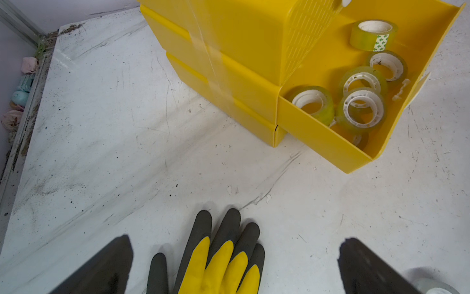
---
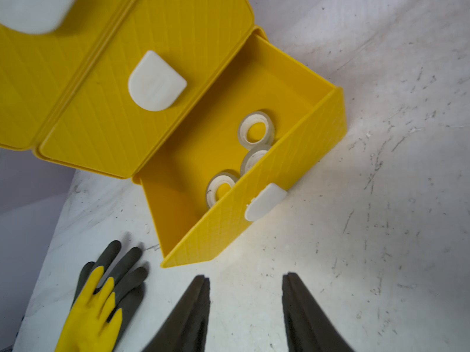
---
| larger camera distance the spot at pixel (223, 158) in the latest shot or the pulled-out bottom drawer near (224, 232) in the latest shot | the spot at pixel (223, 158) in the latest shot |
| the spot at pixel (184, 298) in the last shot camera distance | 79 millimetres |
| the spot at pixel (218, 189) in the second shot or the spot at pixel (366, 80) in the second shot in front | the spot at pixel (366, 80) in the second shot |
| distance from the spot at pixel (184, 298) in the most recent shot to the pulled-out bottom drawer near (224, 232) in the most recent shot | 104 millimetres |
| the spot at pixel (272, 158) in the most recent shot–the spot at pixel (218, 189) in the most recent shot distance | 106 millimetres |
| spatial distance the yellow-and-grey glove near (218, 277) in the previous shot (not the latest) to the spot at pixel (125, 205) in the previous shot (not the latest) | 170 millimetres |
